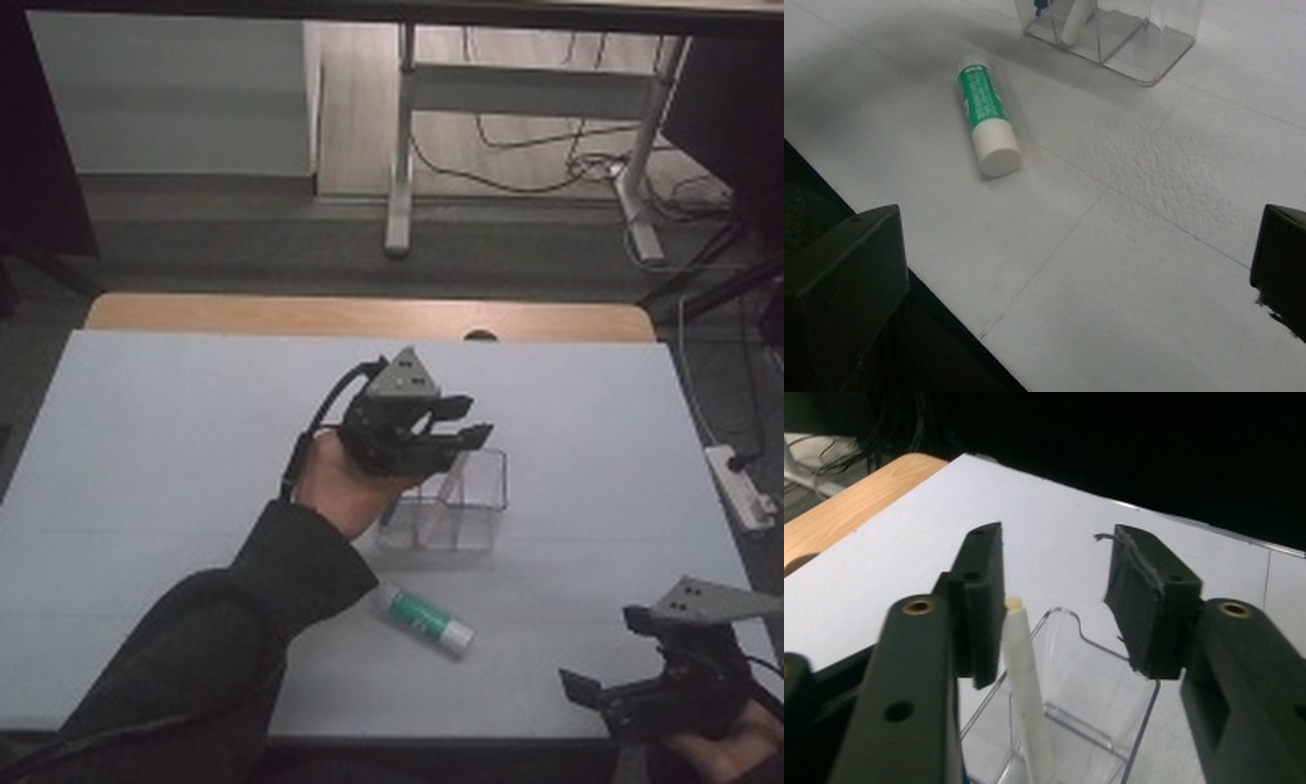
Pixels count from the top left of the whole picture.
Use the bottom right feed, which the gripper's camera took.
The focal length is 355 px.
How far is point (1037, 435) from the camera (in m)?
1.144
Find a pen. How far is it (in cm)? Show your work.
Position in the image: (1027, 693)
Opposite edges: (1011, 694), (1038, 689)
Size in the image = sqrt((1038 - 1011)**2 + (694 - 689)**2) = 27 px
True size ~ 1.1 cm
Depth = focal length * true size / size in the image = 355 * 1.1 / 27 = 14.5 cm
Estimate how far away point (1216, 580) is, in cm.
34.3
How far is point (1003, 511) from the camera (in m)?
0.403
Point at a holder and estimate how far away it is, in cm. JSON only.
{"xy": [1112, 717], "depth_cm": 24.3}
